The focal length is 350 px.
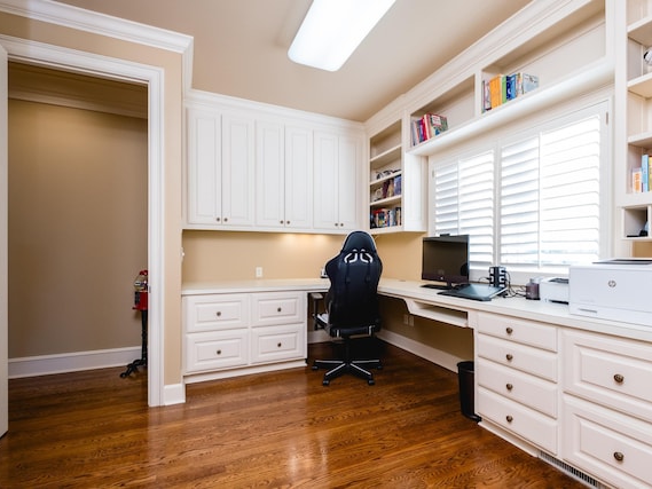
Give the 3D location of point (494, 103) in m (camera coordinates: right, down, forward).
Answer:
(1.19, -0.99, 2.41)

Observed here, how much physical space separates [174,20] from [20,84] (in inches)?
69.0

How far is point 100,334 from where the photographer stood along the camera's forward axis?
348 cm

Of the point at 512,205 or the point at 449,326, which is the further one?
the point at 449,326

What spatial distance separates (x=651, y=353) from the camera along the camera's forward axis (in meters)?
1.31

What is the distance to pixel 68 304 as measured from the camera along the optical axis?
338 centimetres

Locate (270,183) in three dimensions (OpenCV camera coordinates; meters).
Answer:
(-0.57, -0.64, 3.73)

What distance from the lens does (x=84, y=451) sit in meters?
1.99

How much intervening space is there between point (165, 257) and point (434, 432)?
2.18 metres

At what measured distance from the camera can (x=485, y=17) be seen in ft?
7.33

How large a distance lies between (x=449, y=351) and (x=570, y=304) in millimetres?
1639

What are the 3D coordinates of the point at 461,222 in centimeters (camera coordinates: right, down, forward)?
(121, -19, 306)

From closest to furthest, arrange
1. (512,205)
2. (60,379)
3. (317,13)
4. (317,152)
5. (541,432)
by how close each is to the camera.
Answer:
1. (541,432)
2. (317,13)
3. (512,205)
4. (60,379)
5. (317,152)

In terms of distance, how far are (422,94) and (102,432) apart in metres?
3.50

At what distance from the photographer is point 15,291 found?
3.21 meters

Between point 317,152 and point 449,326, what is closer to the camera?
point 449,326

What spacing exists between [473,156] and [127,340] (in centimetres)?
371

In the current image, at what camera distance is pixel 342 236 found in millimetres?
4374

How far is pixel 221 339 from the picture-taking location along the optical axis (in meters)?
3.04

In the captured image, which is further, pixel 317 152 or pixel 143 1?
pixel 317 152

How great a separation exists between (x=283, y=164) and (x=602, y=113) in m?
2.75

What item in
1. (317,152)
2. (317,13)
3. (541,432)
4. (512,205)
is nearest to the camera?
(541,432)

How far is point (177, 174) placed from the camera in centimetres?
265
